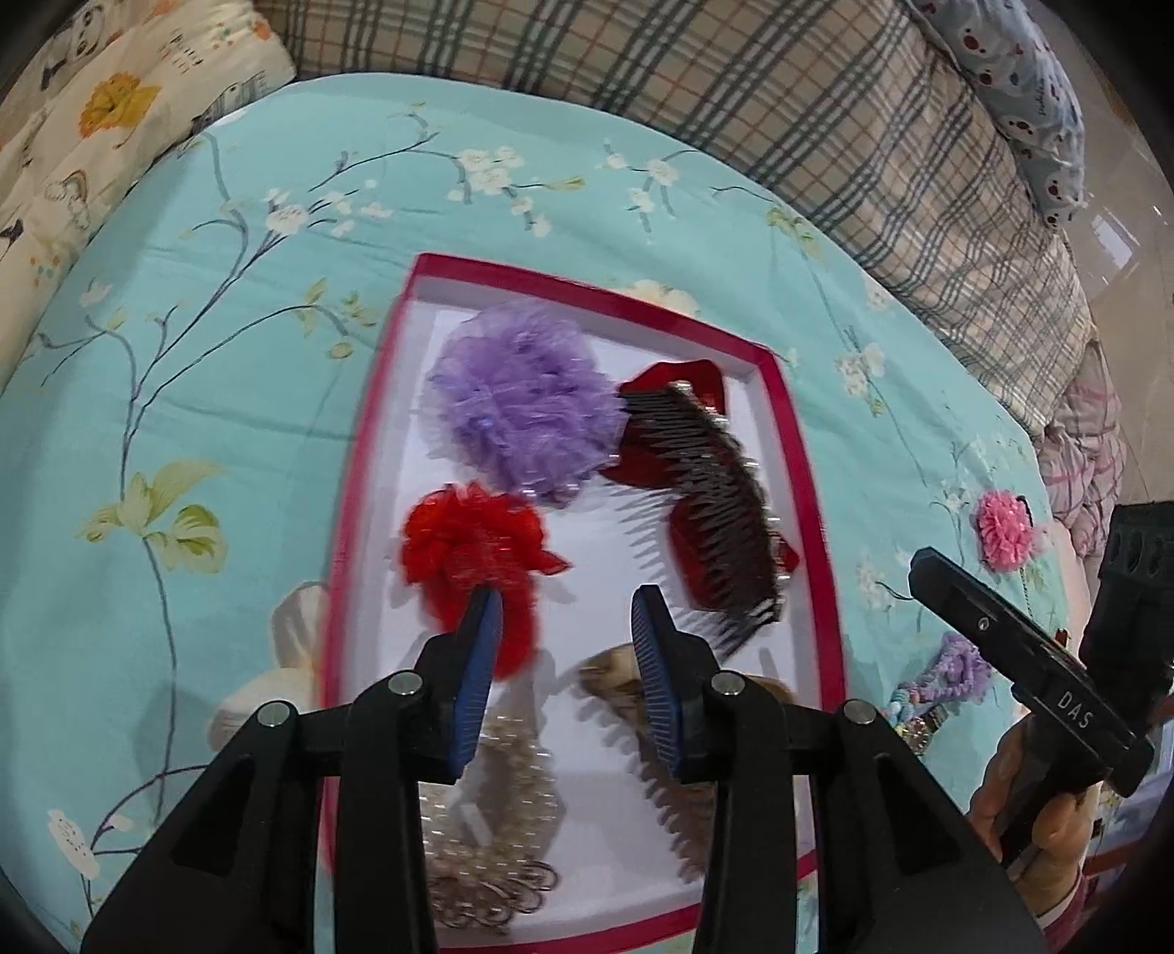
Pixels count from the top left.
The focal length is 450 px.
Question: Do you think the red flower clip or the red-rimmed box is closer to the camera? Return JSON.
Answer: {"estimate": "red flower clip"}

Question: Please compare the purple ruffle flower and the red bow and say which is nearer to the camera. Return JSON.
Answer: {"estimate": "purple ruffle flower"}

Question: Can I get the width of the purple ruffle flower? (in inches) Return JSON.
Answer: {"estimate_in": 3.3}

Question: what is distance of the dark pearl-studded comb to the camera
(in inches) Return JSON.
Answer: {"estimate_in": 7.3}

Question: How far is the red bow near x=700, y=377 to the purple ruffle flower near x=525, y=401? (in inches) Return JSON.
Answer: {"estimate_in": 4.0}

